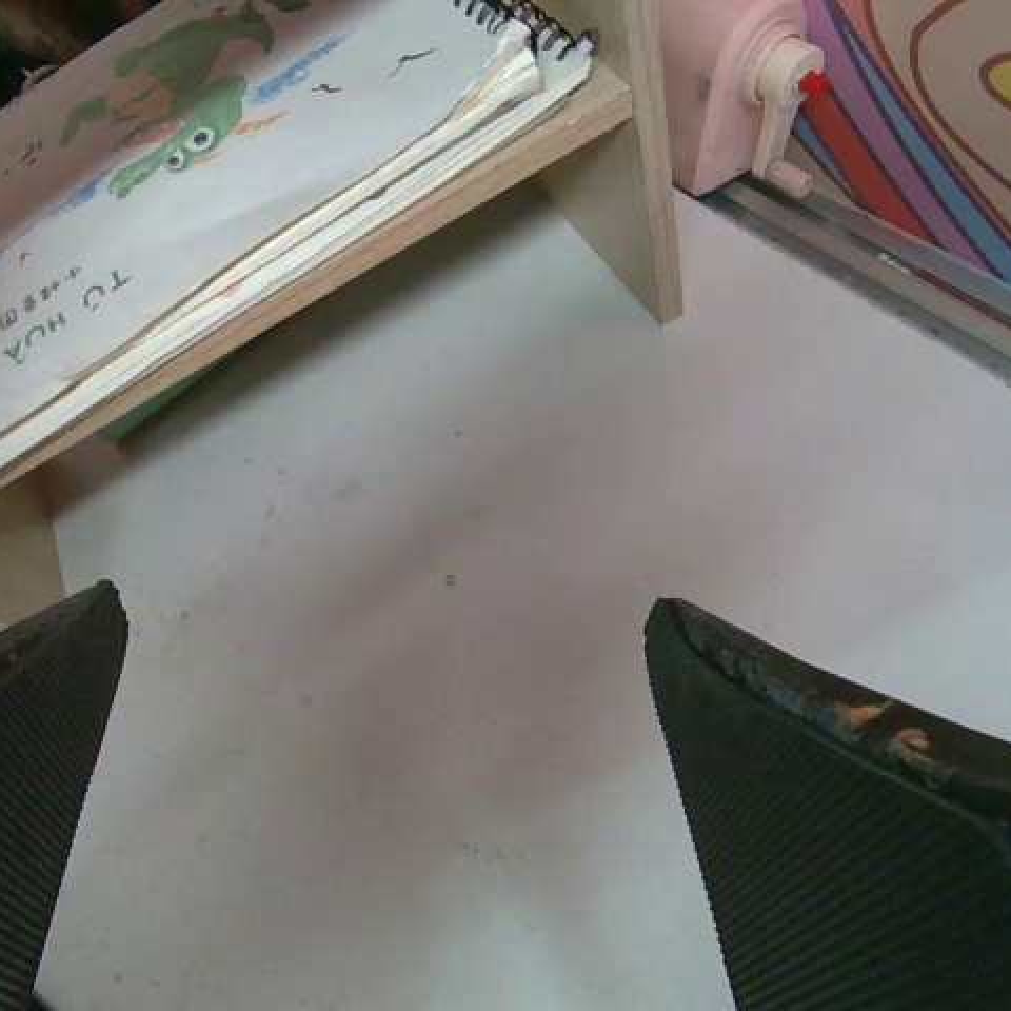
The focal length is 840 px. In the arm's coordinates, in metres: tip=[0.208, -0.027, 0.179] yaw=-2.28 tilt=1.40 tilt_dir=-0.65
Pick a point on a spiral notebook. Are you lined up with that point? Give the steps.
Spiral notebook: at (215, 148)
Where the gripper would land if lowered straight down: (557, 795)
Error right in the image ≈ -0.080 m
Error up in the image ≈ 0.203 m
Image right, in the arm's axes = (cos(yaw), sin(yaw)) = (cos(-2.28), sin(-2.28)) = (-0.651, -0.759)
Image up, in the arm's axes = (-sin(yaw), cos(yaw)) = (0.759, -0.651)
Move = error right * image right + error up * image up = -0.080 * (-0.651, -0.759) + 0.203 * (0.759, -0.651) = (0.206, -0.071) m
Goal = tip + move = (0.208, -0.027) + (0.206, -0.071) = (0.414, -0.098) m
Length of the move = sqrt(0.206^2 + (-0.071)^2) = 0.218 m
Lined up (within 0.02 m)? 0.218 >= 0.02, so no
